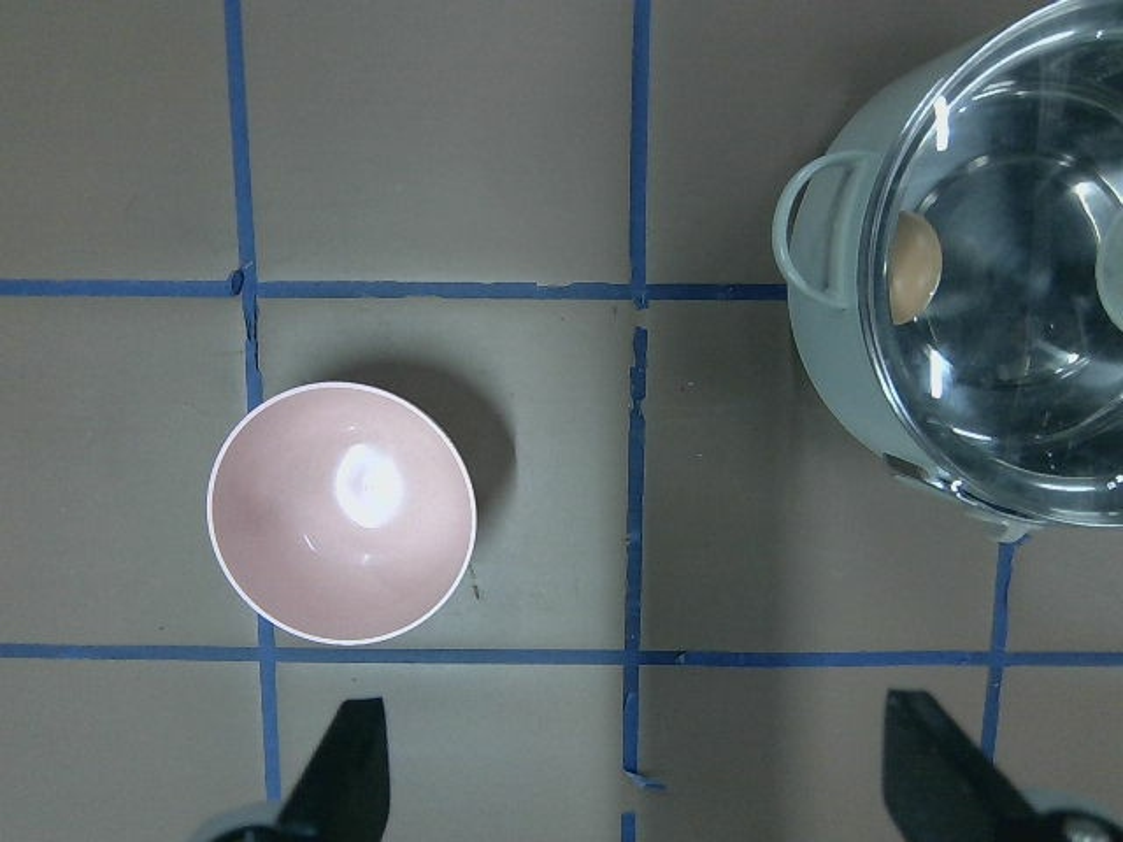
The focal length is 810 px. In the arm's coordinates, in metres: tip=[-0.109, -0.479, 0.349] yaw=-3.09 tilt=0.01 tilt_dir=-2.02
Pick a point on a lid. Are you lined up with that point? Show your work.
Lid: pixel (992, 320)
Where the gripper would land: (588, 454)
Gap right in the picture ≈ 0.232 m
Gap up in the picture ≈ 0.078 m
Picture right, in the arm's axes = (cos(yaw), sin(yaw)) = (cos(-3.09), sin(-3.09)) = (-0.999, -0.052)
Picture up, in the arm's axes = (-sin(yaw), cos(yaw)) = (0.052, -0.999)
Move = gap right · picture right + gap up · picture up = 0.232 · (-0.999, -0.052) + 0.078 · (0.052, -0.999) = (-0.228, -0.090) m
New position = tip + move = (-0.109, -0.479) + (-0.228, -0.090) = (-0.337, -0.569) m
Length of the move = √((-0.228)² + (-0.090)²) = 0.245 m
Lined up (within 0.02 m)? 0.245 ≥ 0.02, so no
